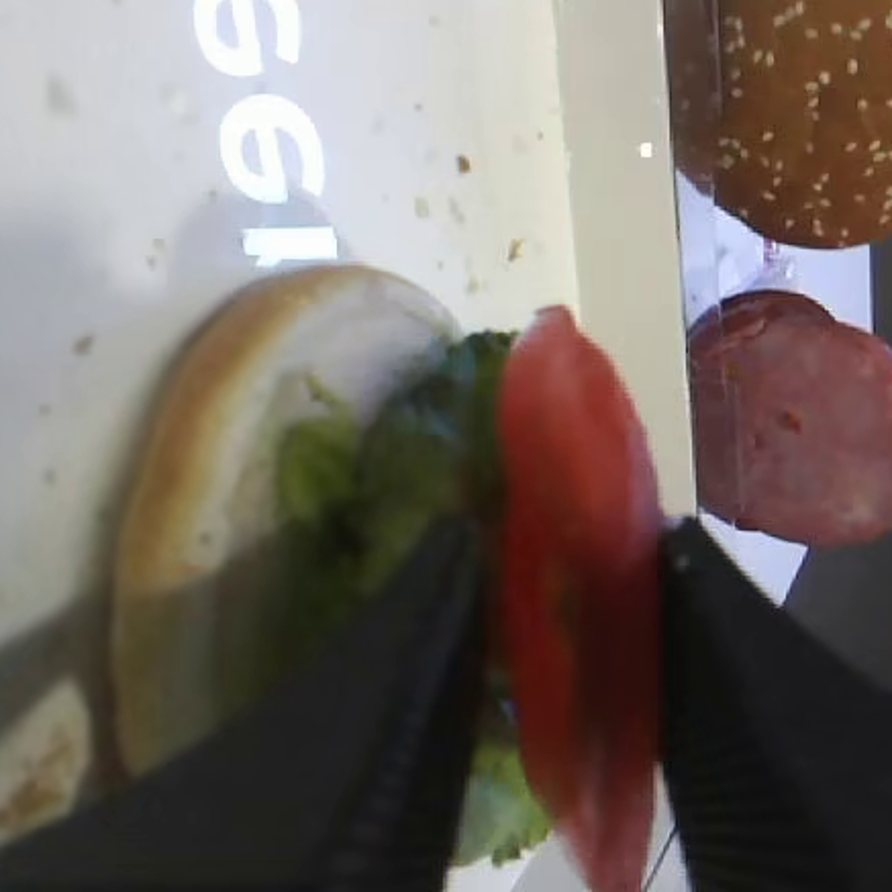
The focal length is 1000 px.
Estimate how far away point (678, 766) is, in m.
0.105
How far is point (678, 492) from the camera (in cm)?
25.6
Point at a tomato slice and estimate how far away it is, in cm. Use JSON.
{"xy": [584, 519], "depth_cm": 10.5}
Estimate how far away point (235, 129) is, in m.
0.141
